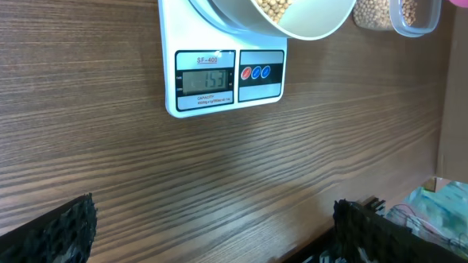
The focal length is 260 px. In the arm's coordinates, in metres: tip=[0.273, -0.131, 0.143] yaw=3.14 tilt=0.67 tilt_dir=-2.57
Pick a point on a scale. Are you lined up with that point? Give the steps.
Scale: pixel (225, 60)
Going straight down, the gripper lands at: (119, 141)
Offset right in the image ≈ 0.097 m
Offset up in the image ≈ 0.075 m
Image right, in the arm's axes = (cos(yaw), sin(yaw)) = (cos(3.14), sin(3.14)) = (-1.000, 0.002)
Image up, in the arm's axes = (-sin(yaw), cos(yaw)) = (-0.002, -1.000)
Move = offset right · image right + offset up · image up = 0.097 · (-1.000, 0.002) + 0.075 · (-0.002, -1.000) = (-0.097, -0.075) m
New position = tip + move = (0.273, -0.131) + (-0.097, -0.075) = (0.176, -0.206) m
Distance to move = √((-0.097)² + (-0.075)²) = 0.123 m
Lined up (within 0.02 m)? 0.123 ≥ 0.02, so no
